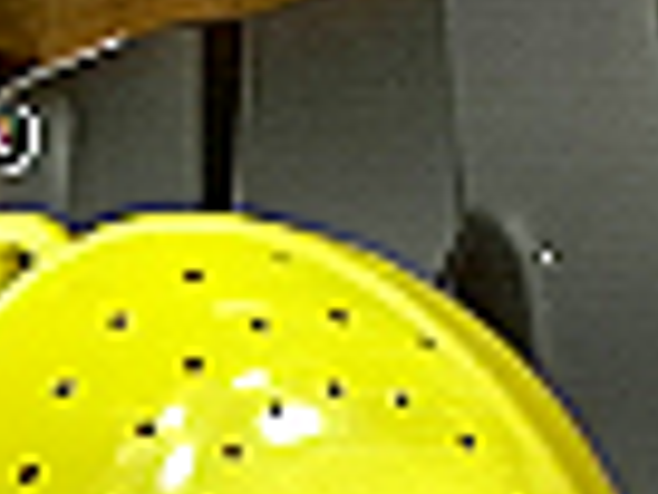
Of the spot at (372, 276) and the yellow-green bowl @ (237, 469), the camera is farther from the yellow-green bowl @ (237, 469).
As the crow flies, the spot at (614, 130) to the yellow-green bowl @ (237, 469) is 13.5in.
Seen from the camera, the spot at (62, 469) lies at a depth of 6.1in.
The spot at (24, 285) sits 5.3in from the camera.
